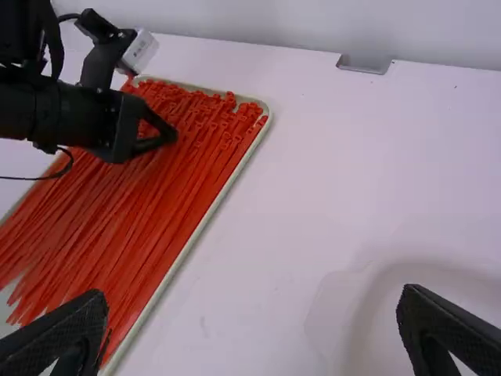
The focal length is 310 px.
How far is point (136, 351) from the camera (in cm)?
27.4
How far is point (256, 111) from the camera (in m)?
0.39
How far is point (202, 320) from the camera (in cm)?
27.4
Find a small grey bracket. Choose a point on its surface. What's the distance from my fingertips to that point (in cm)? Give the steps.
Where the fingertips would meet: at (253, 304), depth ~ 9.5 cm
Small grey bracket: at (380, 68), depth ~ 38.9 cm
Forward = object depth - fingertip depth = 38.9 - 9.5 = 29.4 cm
Right of the fingertips ~ 16.3 cm
Down from the fingertips ~ -19.2 cm
Straight-line distance = sqrt(forward**2 + right**2 + down**2) = sqrt(29.4**2 + 16.3**2 + (-19.2)**2) = 38.7 cm
